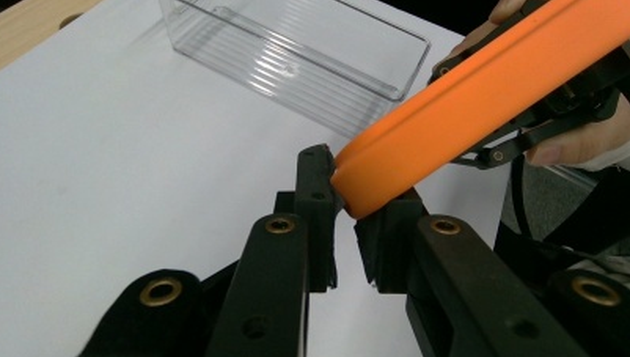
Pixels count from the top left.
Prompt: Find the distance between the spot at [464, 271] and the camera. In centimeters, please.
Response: About 6.2 centimeters.

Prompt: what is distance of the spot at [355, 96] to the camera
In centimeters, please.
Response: About 38.0 centimeters.

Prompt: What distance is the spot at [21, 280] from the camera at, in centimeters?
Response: About 25.2 centimeters.

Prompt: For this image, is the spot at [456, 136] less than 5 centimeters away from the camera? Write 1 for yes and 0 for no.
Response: 0

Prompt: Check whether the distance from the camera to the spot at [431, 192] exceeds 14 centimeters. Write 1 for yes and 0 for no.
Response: 1

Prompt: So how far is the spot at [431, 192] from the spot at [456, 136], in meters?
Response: About 0.266 meters.

